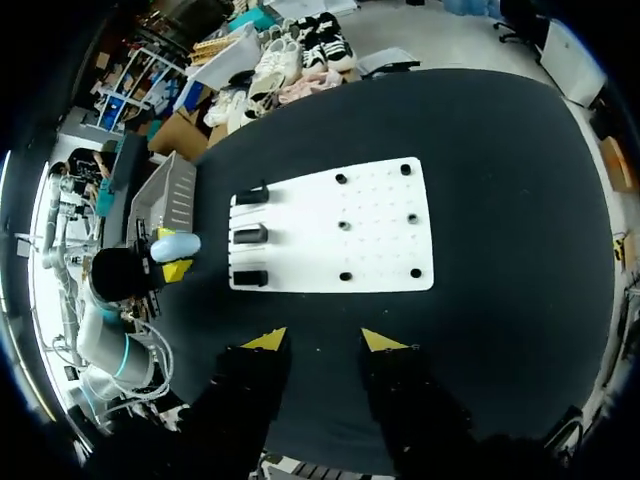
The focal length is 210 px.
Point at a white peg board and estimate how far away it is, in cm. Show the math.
Pixel: (305, 255)
Edge pixels: (326, 171), (332, 292)
Size in pixels = √((332 − 326)² + (292 − 171)²) = 121 px
Physical size ≈ 15.6 cm
Depth = focal length × physical size / size in pixels = 210 × 15.6 / 121 = 27.1 cm
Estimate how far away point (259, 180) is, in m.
0.325
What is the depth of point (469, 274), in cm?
19.8
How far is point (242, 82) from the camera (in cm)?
64.2
